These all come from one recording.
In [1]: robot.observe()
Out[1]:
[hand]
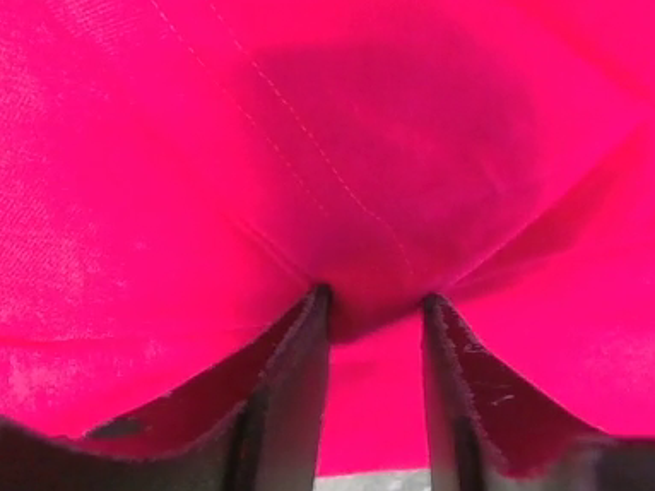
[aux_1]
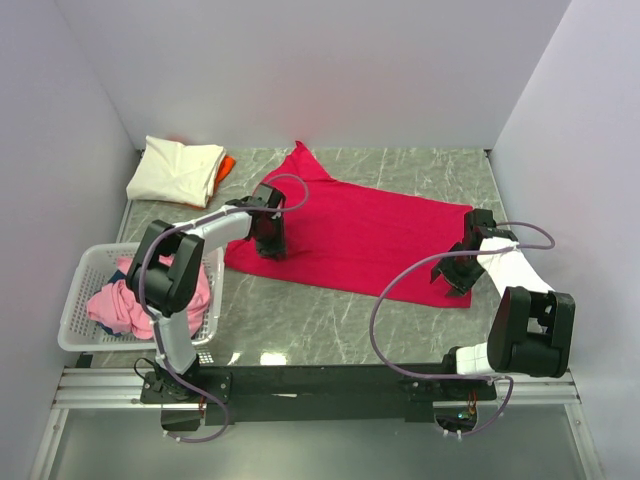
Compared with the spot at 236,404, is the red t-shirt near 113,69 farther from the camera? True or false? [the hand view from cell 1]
True
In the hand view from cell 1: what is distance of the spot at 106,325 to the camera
5.7in
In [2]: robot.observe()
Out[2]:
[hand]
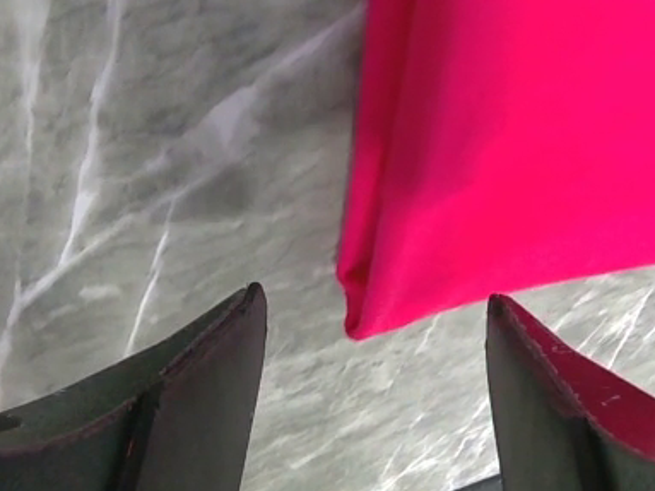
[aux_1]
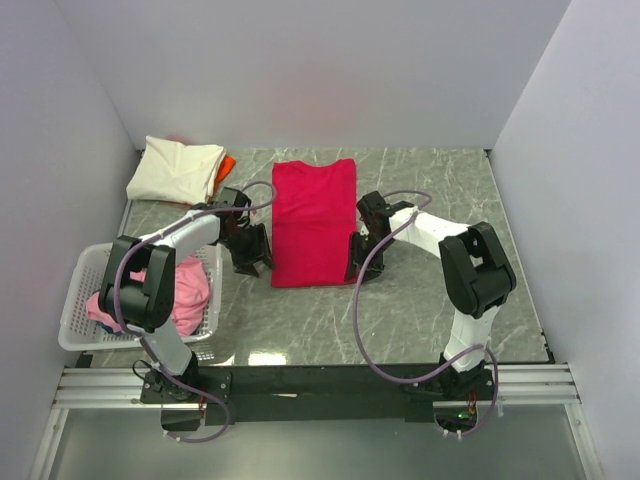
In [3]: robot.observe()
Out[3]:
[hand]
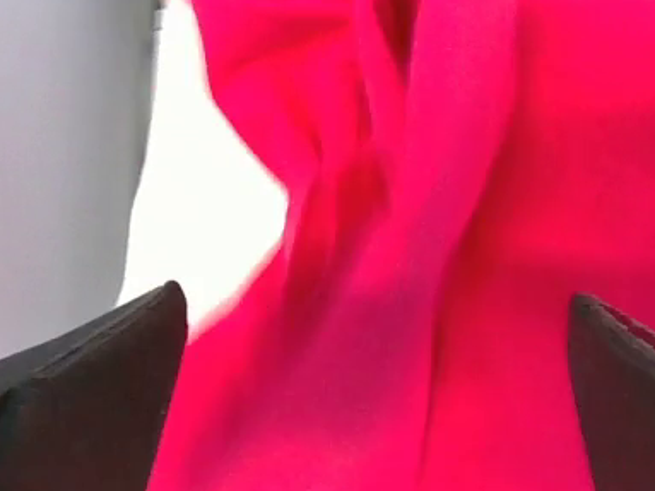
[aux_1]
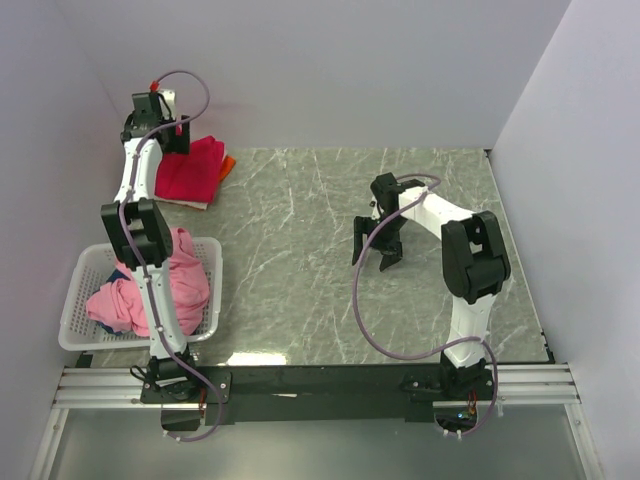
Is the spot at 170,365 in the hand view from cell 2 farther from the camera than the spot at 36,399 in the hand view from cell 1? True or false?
False
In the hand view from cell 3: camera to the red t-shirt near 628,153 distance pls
7.1in
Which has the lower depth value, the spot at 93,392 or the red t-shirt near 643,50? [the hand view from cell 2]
The spot at 93,392
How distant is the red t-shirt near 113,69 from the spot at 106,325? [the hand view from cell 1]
2.2in
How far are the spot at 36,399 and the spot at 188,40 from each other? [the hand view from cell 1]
3.5in
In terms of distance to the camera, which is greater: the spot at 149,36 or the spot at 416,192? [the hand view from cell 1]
The spot at 416,192
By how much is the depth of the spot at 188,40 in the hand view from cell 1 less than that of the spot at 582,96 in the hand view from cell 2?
2.0in
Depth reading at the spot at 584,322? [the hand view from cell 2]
11.2in
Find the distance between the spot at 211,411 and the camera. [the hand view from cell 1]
3.3in
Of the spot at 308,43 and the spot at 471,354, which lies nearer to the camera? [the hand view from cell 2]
The spot at 308,43
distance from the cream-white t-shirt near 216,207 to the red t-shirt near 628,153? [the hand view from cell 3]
6.3in
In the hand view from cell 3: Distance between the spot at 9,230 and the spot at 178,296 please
6.4in
